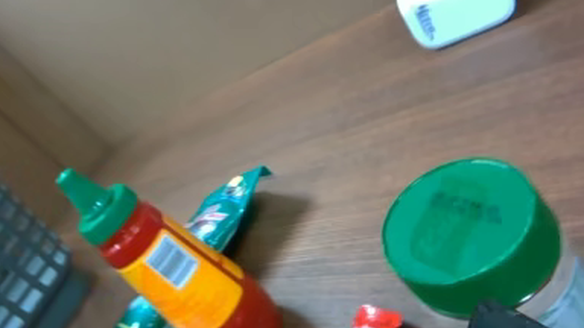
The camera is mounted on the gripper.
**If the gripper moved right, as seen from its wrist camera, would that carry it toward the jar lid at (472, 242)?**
Yes

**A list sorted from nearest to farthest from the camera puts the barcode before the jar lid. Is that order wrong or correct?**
Wrong

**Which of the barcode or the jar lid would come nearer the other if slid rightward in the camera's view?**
The barcode

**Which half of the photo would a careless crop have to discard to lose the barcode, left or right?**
Left

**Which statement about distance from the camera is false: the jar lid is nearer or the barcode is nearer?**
The barcode is nearer

